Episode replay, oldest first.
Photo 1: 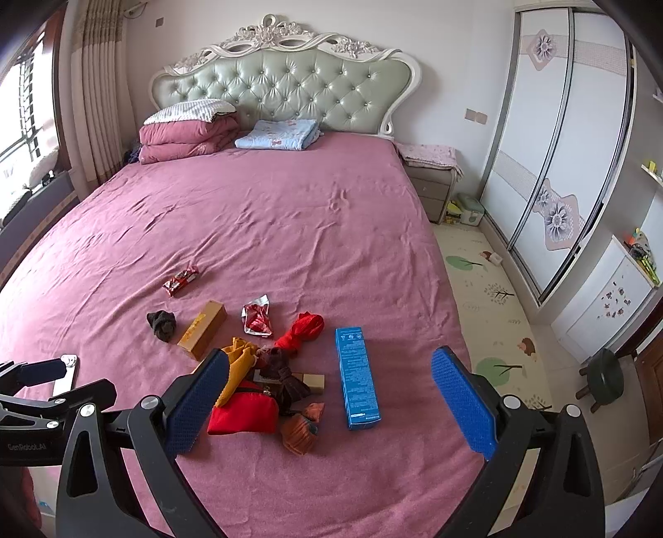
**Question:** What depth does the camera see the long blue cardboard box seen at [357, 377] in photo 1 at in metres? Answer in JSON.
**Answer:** {"value_m": 0.37}

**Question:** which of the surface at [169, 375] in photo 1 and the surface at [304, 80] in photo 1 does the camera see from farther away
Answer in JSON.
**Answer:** {"value": "surface at [304, 80] in photo 1"}

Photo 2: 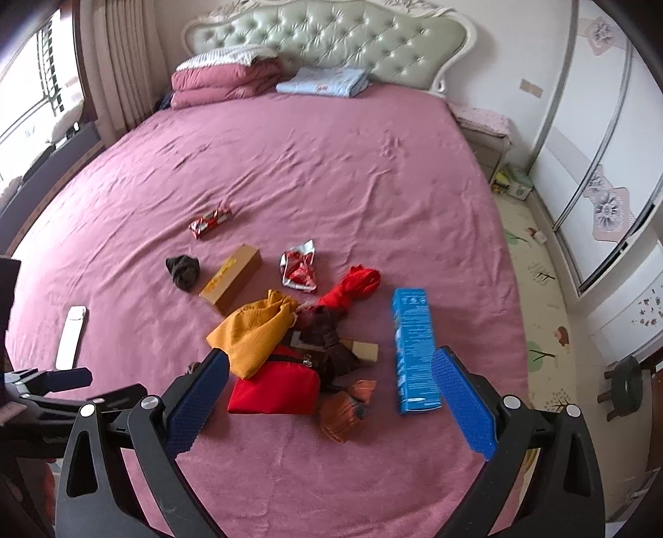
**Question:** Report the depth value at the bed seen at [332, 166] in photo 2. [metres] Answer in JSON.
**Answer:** {"value_m": 0.62}

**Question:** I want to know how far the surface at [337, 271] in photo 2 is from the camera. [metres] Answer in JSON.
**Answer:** {"value_m": 0.43}

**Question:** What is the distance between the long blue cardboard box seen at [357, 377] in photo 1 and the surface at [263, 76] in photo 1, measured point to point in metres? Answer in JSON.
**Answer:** {"value_m": 1.91}

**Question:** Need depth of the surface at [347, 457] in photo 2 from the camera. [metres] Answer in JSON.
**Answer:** {"value_m": 0.26}

